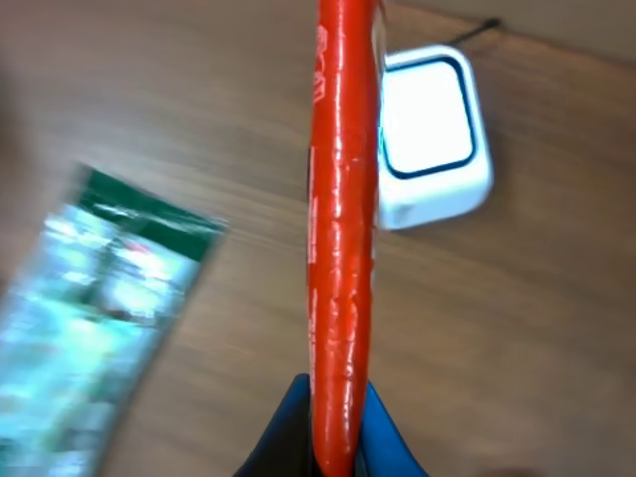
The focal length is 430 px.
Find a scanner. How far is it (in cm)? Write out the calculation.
Position in the image: (436, 133)
Edges: (433, 44), (437, 220)
Size in the image = sqrt((437 - 433)^2 + (220 - 44)^2) = 176 px
Real size: about 14.0 cm
Distance from the camera = focal length * real size / size in the image = 430 * 14.0 / 176 = 34.2 cm
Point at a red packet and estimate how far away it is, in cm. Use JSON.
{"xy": [343, 239], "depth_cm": 6.5}
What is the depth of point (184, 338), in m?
0.37
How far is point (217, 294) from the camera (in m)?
0.38
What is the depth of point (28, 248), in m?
0.39
